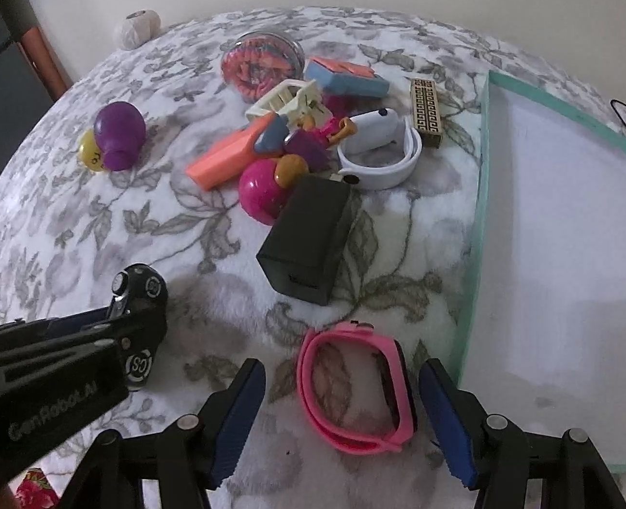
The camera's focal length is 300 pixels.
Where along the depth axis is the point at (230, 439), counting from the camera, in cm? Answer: 6.9 cm
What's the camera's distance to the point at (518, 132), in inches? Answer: 7.8 in
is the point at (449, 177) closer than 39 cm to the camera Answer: yes
